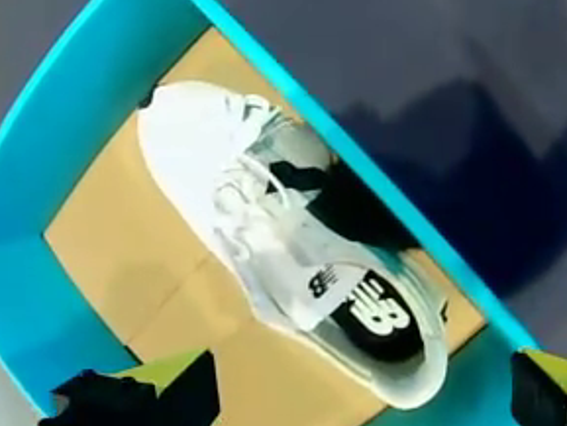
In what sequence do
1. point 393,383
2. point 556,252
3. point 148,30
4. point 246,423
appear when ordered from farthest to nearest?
point 246,423, point 556,252, point 148,30, point 393,383

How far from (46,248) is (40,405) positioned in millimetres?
178

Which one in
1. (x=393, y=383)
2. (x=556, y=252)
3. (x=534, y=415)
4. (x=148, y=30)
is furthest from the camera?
(x=556, y=252)

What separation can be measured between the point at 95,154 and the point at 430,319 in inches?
12.72

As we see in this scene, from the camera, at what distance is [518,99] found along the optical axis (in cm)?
30.5

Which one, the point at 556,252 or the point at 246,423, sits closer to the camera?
the point at 556,252

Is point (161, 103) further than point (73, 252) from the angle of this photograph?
No

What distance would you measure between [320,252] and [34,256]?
302mm

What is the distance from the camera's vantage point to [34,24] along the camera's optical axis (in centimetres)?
38.6

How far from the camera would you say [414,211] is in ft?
0.639

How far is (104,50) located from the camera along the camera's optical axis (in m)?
0.259

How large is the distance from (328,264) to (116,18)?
211 millimetres

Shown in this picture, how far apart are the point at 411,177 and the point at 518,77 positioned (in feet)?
0.437

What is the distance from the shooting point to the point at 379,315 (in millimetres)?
295

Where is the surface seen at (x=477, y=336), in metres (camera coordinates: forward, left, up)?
(0.319, -0.164, -0.110)

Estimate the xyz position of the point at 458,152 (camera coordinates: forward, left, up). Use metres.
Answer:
(0.319, -0.143, 0.051)

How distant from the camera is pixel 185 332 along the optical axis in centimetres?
37.0

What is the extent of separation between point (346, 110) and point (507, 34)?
0.161 metres

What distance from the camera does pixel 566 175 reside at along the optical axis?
30.3 centimetres

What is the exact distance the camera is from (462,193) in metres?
0.322

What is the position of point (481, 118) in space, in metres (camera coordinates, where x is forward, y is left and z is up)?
(0.313, -0.164, 0.080)

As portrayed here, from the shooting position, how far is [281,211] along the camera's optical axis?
9.78 inches
